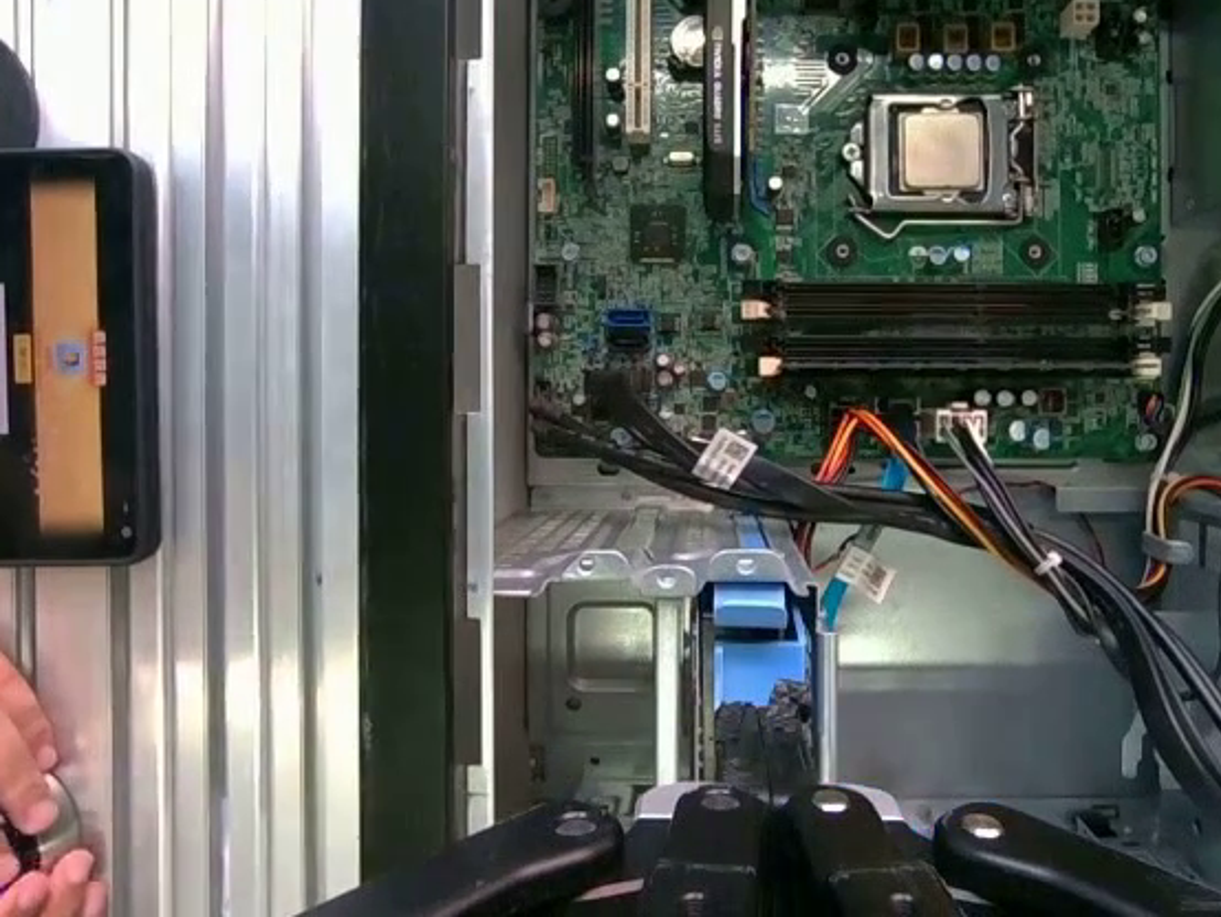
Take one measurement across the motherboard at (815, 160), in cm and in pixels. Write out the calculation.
True span ~ 24.3 cm
Opposite edges: (536, 160), (1160, 160)
Apparent span = 1160 - 536 = 624 px
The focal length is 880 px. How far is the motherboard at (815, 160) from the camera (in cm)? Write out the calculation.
Distance = focal length * true span / apparent span = 880 * 24.3 / 624 = 34.3 cm
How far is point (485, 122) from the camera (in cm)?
18.8
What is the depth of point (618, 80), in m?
0.328
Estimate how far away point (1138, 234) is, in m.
0.337
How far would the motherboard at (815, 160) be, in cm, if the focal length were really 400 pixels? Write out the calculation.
Distance = focal length * true span / apparent span = 400 * 24.3 / 624 = 15.6 cm
